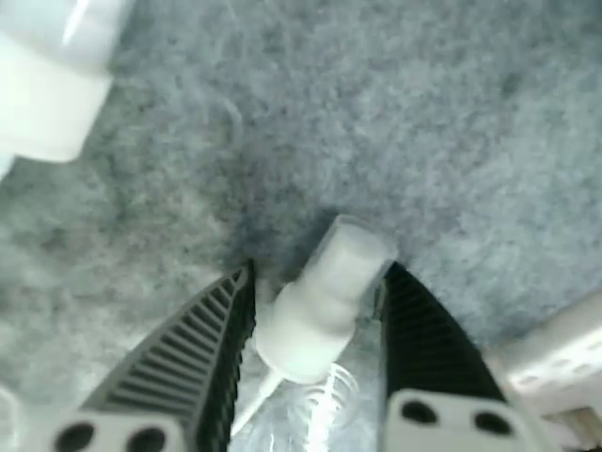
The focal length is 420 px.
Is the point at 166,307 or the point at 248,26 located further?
the point at 166,307

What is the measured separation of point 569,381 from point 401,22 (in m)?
0.12

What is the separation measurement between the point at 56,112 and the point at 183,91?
25 mm

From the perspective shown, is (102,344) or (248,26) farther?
(102,344)

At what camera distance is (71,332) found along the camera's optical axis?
0.400 feet

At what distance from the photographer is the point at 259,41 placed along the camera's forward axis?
87 mm

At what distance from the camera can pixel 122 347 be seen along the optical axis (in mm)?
127

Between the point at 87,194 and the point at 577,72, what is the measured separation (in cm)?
11.8

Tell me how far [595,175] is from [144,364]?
12.3 cm

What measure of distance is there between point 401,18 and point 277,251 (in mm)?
63

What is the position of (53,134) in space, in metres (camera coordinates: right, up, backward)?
(-0.045, 0.018, -0.078)

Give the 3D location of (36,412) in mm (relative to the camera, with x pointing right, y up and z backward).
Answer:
(-87, -60, -139)

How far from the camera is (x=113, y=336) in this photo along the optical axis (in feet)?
0.41

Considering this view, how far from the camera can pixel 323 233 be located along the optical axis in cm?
11.4

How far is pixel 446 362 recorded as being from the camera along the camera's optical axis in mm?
91

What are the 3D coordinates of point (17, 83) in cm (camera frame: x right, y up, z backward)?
(-4.8, 2.5, -7.2)

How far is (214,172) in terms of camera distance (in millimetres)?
101

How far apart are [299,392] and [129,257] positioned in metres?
0.08

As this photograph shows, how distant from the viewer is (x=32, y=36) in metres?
0.07

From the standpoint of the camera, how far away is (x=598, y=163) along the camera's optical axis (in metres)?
0.11
